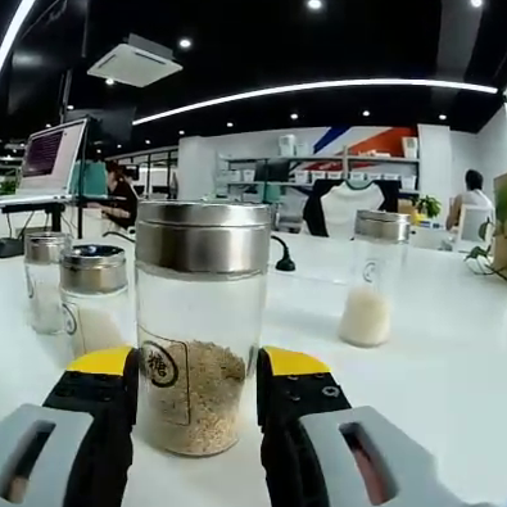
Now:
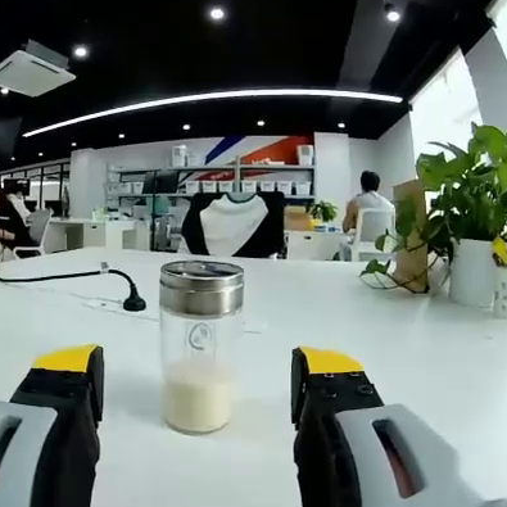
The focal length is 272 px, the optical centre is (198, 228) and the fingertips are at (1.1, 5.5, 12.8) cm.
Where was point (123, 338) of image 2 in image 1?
[277, 292]
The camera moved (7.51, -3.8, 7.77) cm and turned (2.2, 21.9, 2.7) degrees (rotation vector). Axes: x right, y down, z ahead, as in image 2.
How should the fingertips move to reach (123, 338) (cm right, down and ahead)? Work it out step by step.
Match in image 1: (277, 292)
Lens distortion: too large to triangulate
Depth: about 30.8 cm
Right of the camera: about -9.2 cm
Down from the camera: about 13.6 cm
From the fingertips = (right, down, depth) - fingertips = (-9.2, 13.6, 30.8) - (1.1, 5.5, 12.8) = (-10.3, 8.1, 18.0) cm
Between the fingers? no
